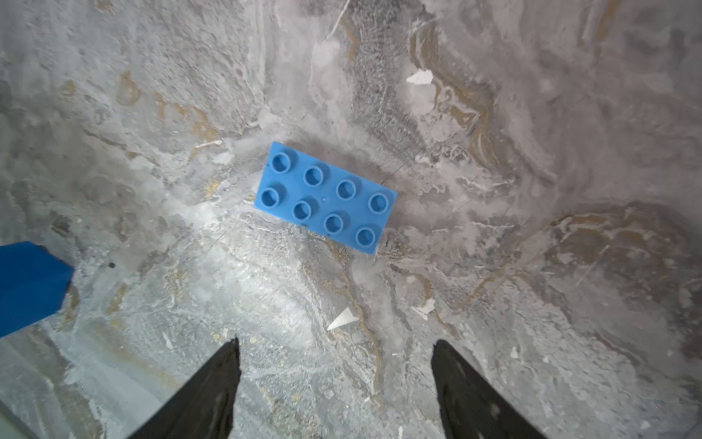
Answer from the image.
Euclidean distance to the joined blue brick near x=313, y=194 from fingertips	67 mm.
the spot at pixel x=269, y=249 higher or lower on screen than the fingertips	Higher.
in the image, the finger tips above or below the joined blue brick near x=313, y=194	Below.
